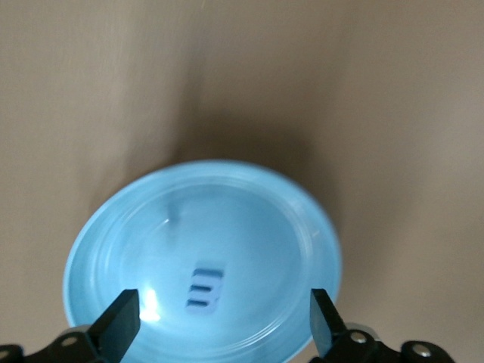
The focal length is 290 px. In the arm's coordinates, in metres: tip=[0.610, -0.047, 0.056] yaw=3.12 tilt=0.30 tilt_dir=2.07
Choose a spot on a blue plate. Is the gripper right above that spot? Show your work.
Blue plate: at (249, 220)
Where the gripper would land: (218, 241)
Error right in the picture ~ 0.025 m
Error up in the picture ~ 0.016 m
Picture right, in the arm's axes = (cos(yaw), sin(yaw)) = (cos(3.12), sin(3.12)) = (-1.000, 0.022)
Picture up, in the arm's axes = (-sin(yaw), cos(yaw)) = (-0.022, -1.000)
Move = error right * picture right + error up * picture up = 0.025 * (-1.000, 0.022) + 0.016 * (-0.022, -1.000) = (-0.025, -0.015) m
Target = tip + move = (0.610, -0.047) + (-0.025, -0.015) = (0.585, -0.062) m
Distance to move = sqrt((-0.025)**2 + (-0.015)**2) = 0.029 m
Lined up (within 0.02 m)? 0.029 >= 0.02, so no
